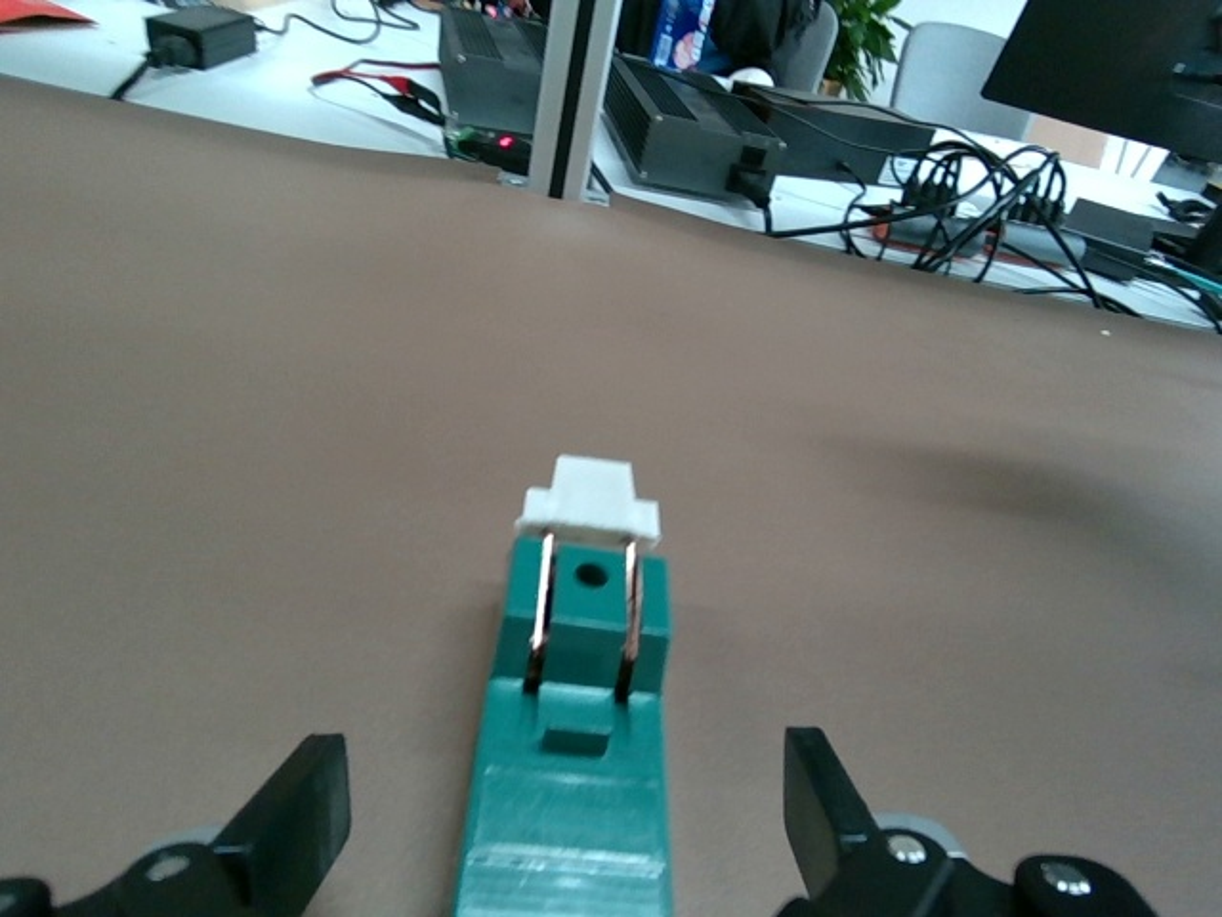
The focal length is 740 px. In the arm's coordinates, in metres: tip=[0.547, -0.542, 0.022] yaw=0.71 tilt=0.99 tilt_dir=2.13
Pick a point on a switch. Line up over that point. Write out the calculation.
Switch: pixel (573, 784)
Going straight down, the gripper lands at: (570, 746)
Offset right in the picture ≈ 0.000 m
Offset up in the picture ≈ -0.011 m
Picture right, in the arm's axes = (cos(yaw), sin(yaw)) = (cos(0.71), sin(0.71)) = (0.758, 0.652)
Picture up, in the arm's axes = (-sin(yaw), cos(yaw)) = (-0.652, 0.758)
Move = offset right × picture right + offset up × picture up = 0.000 × (0.758, 0.652) + (-0.011) × (-0.652, 0.758) = (0.007, -0.008) m
New position = tip + move = (0.547, -0.542) + (0.007, -0.008) = (0.554, -0.550) m
Distance to move = √(0.007² + (-0.008)²) = 0.011 m
Already lined up (within 0.02 m)? 0.011 < 0.02, so yes
